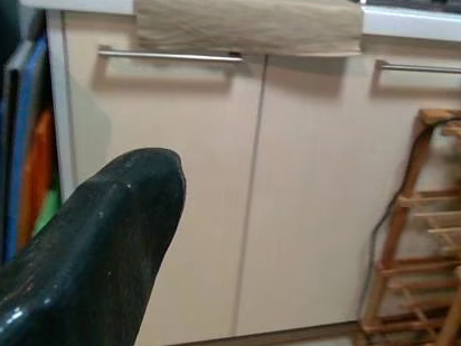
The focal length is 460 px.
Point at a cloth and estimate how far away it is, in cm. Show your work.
Location: (285, 15)
Opposite edges: (134, 6), (361, 16)
Apparent size = sqrt((361 - 134)**2 + (16 - 6)**2) = 227 px
Real size ~ 32.8 cm
Distance = focal length * real size / apparent size = 460 * 32.8 / 227 = 66.5 cm
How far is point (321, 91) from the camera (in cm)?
76.0
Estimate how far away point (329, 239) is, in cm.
92.2
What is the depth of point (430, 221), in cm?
84.7
